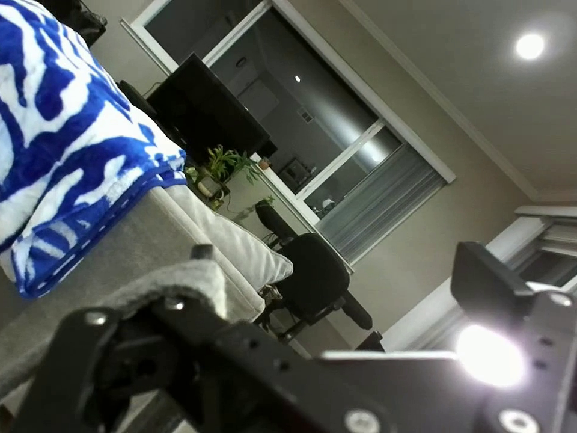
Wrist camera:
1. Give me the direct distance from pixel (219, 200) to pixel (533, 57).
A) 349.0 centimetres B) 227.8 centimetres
B
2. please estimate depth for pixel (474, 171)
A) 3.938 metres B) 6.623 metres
A
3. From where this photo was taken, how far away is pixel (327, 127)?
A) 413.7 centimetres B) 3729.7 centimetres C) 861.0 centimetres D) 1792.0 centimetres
A
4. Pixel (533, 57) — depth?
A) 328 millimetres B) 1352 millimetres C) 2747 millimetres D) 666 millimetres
C
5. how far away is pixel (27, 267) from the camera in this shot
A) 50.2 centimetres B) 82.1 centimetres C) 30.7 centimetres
B
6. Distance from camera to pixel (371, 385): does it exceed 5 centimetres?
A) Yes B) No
A
